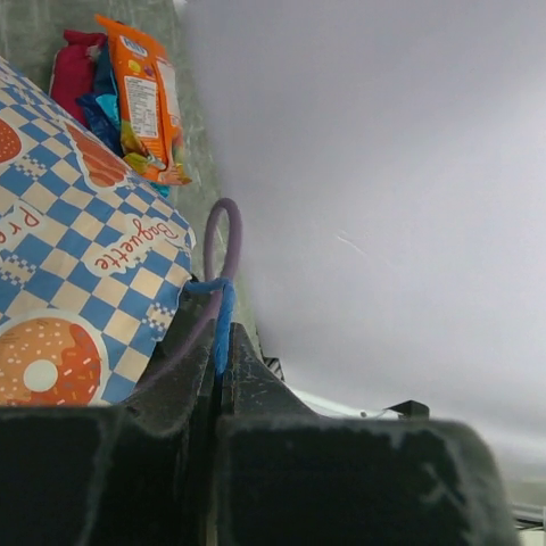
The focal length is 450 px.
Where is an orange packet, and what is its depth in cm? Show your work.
Position in the image: (151, 133)
Edges: (131, 28), (163, 184)
Size in pixels = sqrt((163 - 131)^2 + (184 - 28)^2) = 159 px
Real size ≈ 17.2 cm
Distance from the camera = focal length * real size / size in pixels = 450 * 17.2 / 159 = 48.7 cm
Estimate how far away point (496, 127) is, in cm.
64.4
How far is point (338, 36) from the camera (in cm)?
69.3
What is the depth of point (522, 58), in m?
0.602
